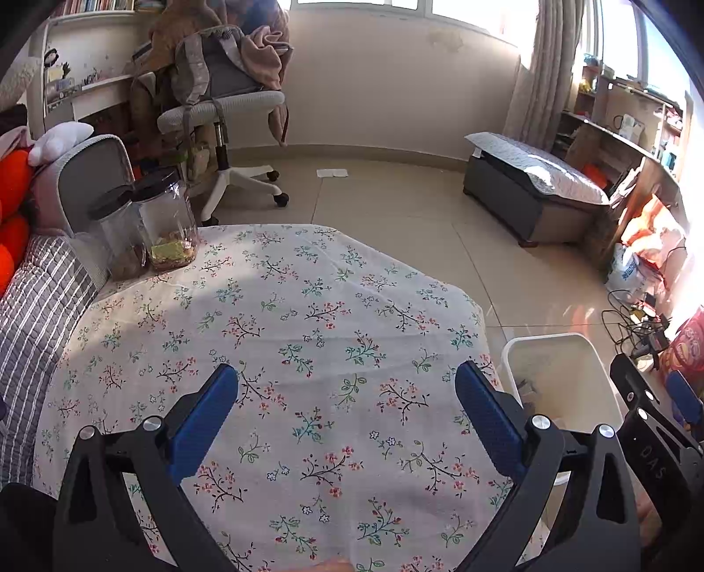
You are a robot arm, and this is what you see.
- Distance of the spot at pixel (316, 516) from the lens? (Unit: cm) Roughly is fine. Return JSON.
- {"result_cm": 18}
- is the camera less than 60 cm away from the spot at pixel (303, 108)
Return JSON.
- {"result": false}
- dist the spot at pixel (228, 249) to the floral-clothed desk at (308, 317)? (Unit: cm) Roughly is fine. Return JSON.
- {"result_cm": 22}
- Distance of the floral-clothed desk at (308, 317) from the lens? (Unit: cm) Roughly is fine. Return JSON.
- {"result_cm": 35}
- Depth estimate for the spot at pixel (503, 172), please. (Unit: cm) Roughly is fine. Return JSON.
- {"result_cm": 100}
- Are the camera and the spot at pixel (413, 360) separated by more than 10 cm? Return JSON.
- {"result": true}
